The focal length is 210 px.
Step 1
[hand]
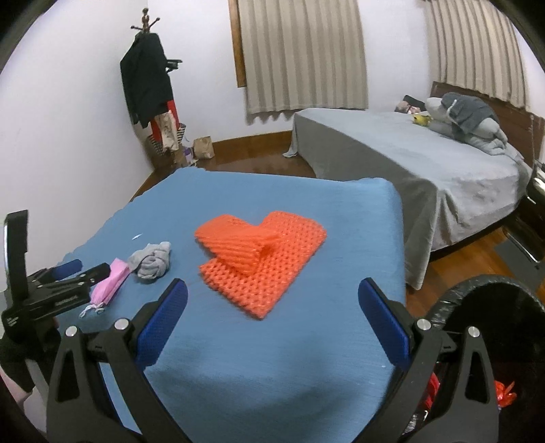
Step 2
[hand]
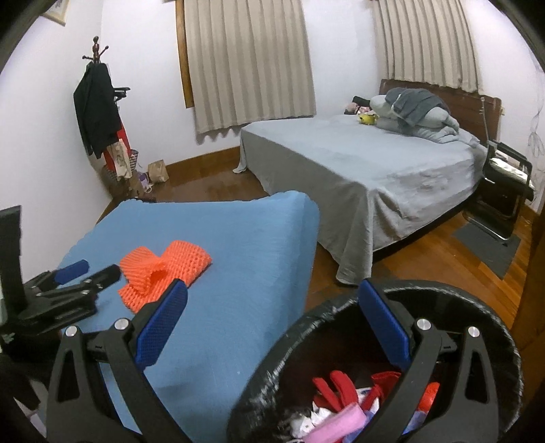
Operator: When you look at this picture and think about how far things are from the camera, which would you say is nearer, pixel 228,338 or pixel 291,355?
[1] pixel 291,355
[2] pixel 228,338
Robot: 1
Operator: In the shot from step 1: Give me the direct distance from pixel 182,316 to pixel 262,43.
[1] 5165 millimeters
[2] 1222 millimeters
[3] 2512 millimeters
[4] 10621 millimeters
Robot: 3
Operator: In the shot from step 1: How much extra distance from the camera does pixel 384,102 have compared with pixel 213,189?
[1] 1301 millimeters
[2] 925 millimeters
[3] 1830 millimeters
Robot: 3
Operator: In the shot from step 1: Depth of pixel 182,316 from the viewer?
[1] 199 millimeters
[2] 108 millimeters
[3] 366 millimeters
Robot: 1
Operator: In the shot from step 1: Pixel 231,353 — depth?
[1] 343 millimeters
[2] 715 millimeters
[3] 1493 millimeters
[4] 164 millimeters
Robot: 4
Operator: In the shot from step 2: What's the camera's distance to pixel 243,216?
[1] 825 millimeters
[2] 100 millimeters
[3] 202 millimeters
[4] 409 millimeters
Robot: 4
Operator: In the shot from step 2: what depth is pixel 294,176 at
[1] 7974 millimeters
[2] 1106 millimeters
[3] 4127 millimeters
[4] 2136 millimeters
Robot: 2
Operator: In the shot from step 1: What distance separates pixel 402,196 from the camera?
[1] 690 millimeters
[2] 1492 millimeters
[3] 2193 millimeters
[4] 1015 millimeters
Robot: 1
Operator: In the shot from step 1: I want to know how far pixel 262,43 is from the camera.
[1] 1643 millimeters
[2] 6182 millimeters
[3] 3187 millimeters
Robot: 1
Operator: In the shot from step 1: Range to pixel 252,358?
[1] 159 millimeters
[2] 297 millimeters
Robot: 1
